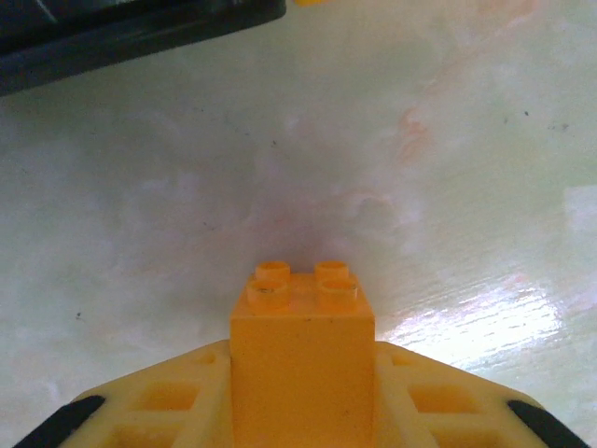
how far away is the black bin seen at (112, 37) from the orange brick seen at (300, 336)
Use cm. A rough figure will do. 7 cm
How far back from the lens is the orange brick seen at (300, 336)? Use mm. 79 mm
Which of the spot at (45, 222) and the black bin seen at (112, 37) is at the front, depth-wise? The black bin seen at (112, 37)
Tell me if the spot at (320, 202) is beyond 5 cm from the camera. Yes
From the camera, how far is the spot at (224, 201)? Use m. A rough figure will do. 0.11 m
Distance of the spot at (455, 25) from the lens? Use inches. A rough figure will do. 4 in
